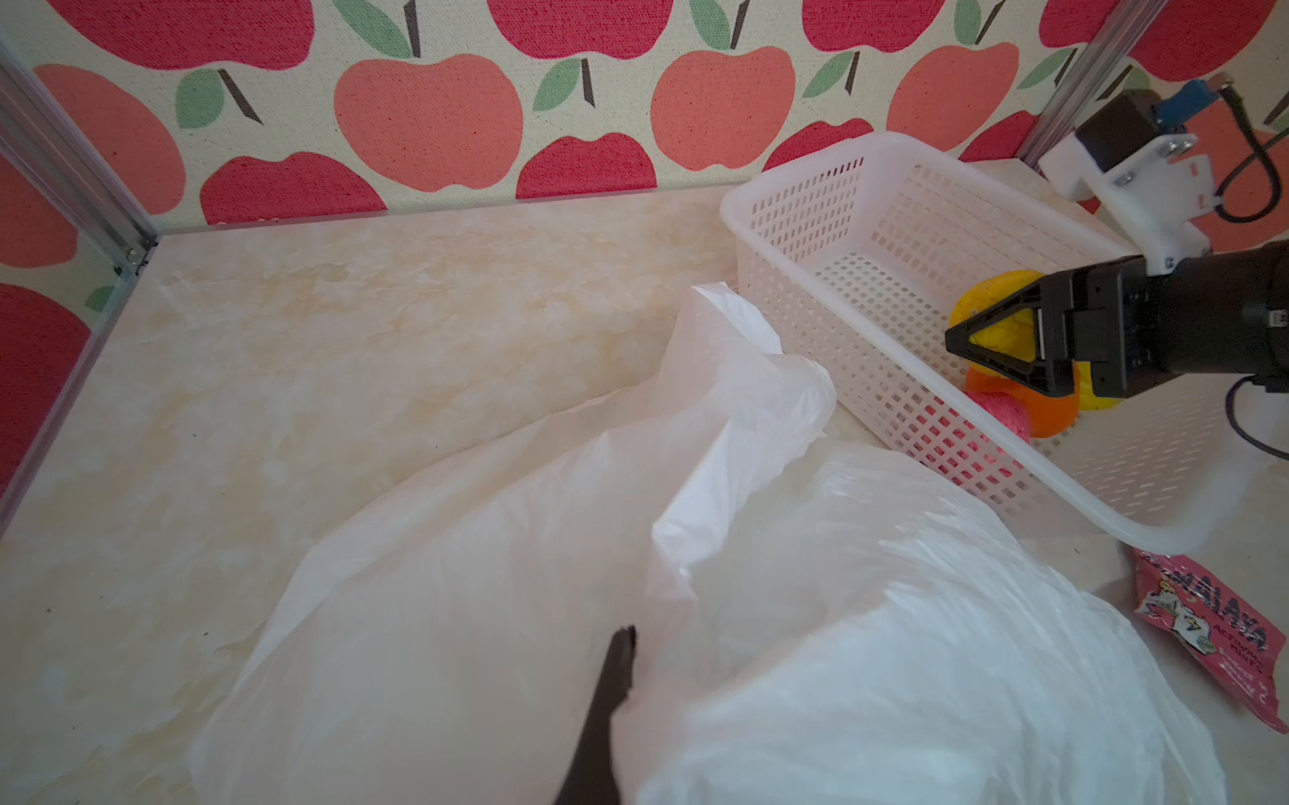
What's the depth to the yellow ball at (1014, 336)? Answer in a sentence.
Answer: The distance between the camera and the yellow ball at (1014, 336) comes out to 322 millimeters.
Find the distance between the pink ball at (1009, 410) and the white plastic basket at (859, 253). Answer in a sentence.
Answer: The 3D distance between the pink ball at (1009, 410) and the white plastic basket at (859, 253) comes to 246 millimeters.
